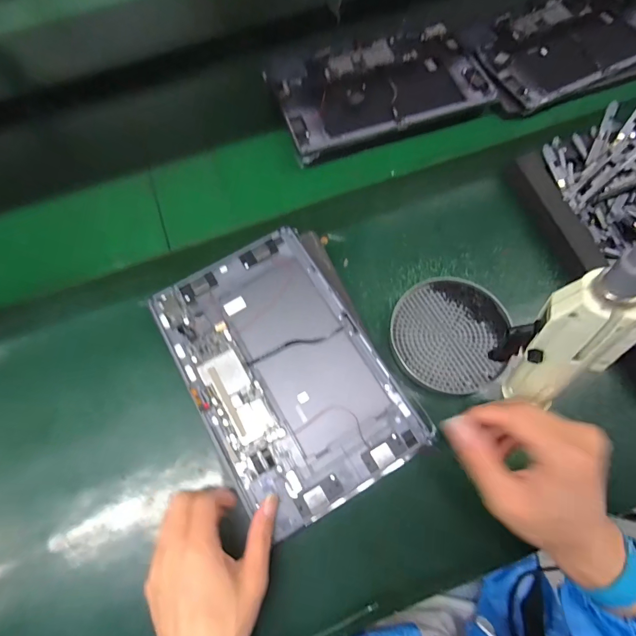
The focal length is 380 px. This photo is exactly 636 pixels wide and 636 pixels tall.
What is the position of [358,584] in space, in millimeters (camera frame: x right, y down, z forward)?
(34, 222, 310)

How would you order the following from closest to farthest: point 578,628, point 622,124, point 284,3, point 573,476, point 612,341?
point 612,341 < point 573,476 < point 578,628 < point 622,124 < point 284,3

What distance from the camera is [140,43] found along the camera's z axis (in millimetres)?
786

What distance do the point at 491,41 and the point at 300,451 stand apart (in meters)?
0.579

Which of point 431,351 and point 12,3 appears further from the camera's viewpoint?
point 12,3

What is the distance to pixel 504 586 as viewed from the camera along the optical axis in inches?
17.45

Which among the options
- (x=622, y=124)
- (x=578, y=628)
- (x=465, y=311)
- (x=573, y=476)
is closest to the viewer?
(x=573, y=476)

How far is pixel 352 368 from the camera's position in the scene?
354mm

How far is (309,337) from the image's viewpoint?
14.37 inches

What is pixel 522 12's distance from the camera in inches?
20.81

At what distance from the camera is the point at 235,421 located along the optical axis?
34.0 centimetres

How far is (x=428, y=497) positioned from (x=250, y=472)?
156 mm

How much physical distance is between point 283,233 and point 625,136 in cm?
38.2

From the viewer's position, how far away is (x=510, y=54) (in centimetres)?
50.1

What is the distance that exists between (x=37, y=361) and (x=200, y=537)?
0.256 m

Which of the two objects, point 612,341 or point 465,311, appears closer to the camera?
point 612,341

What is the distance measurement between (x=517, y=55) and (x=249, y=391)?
54.9cm

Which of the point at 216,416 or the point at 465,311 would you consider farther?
the point at 465,311

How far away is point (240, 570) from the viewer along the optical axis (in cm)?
27.4

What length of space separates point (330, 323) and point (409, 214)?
0.527ft

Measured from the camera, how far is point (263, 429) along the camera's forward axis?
33.7 centimetres

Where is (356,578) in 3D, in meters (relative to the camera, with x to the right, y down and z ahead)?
(0.032, 0.218, 0.311)

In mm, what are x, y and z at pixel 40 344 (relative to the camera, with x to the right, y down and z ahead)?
(-290, 28, 388)
